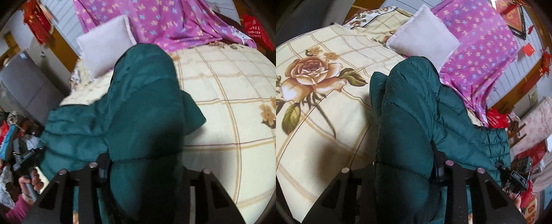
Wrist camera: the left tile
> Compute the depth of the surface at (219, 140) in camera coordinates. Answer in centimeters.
12.5 cm.
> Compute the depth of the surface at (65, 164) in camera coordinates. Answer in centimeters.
16.0 cm.
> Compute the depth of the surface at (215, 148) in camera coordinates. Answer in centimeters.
12.2 cm.
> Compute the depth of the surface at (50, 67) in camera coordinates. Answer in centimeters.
119.0 cm.
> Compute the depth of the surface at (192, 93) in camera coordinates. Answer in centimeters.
20.9 cm.
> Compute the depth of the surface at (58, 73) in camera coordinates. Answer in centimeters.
130.2 cm.
